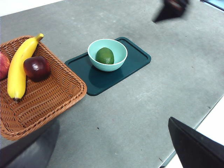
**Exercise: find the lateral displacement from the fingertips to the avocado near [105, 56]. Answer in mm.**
29 millimetres left

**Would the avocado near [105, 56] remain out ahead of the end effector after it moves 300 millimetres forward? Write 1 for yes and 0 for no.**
1

